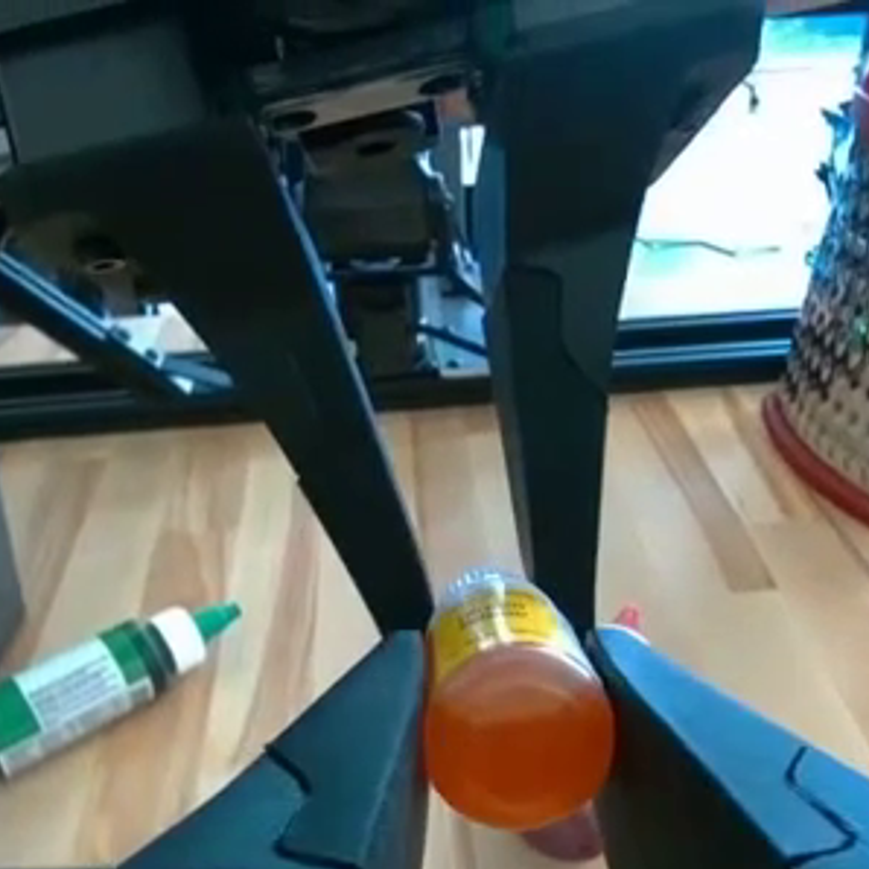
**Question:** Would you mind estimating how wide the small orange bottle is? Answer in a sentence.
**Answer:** That'd be about 1.7 centimetres.

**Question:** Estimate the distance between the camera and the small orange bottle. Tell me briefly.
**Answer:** About 9.0 centimetres.

